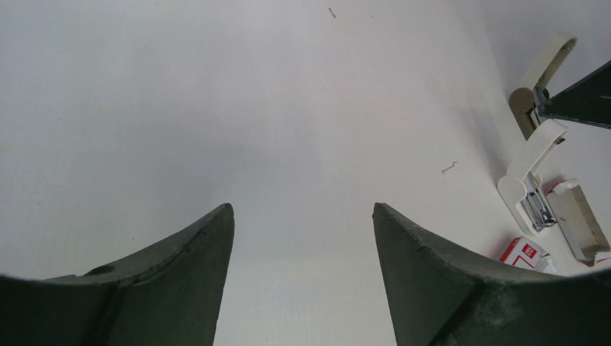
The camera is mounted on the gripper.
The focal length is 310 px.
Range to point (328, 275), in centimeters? 22.3cm
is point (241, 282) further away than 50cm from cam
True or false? False
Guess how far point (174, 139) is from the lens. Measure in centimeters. 22.3cm
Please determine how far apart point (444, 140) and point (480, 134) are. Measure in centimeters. 4.7cm
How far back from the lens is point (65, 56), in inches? 8.7in
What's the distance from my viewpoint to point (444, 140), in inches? 11.7in
